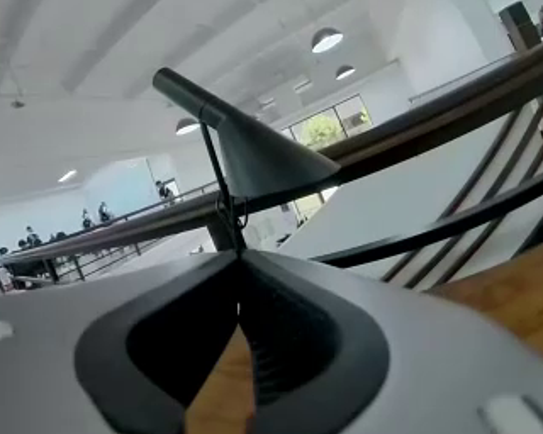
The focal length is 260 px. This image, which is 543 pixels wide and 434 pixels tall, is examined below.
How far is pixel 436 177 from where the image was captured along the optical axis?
1828 mm

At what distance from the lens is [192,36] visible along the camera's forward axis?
3.914 meters

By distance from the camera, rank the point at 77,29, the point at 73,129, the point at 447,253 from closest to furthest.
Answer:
the point at 447,253 < the point at 77,29 < the point at 73,129

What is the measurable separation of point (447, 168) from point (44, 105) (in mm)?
6384

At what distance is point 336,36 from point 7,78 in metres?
5.606

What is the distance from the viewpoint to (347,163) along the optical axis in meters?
0.517

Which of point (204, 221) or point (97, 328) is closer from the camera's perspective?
point (97, 328)

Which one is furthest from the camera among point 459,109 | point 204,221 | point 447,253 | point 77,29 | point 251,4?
point 251,4

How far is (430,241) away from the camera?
543mm

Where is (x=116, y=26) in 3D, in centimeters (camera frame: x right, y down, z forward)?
(-247.3, -285.5, 279.7)

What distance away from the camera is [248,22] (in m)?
3.957

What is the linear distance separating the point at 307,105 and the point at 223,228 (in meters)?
6.836

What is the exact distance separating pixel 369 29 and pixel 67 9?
6.803m

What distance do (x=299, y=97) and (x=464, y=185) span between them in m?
5.742

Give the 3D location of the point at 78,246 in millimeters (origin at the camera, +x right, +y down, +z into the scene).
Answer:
(-899, 201, 1077)

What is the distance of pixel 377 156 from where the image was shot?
1.625 feet

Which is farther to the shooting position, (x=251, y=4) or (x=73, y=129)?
(x=73, y=129)

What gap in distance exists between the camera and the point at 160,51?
3960 millimetres

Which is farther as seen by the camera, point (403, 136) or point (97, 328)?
point (403, 136)

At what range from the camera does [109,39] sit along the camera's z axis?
3.012 metres

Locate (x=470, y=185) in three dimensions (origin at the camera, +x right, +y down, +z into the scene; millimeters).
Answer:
(1486, -132, 1716)

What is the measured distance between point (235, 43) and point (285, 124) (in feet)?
9.222

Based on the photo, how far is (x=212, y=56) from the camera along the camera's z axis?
4.744 m
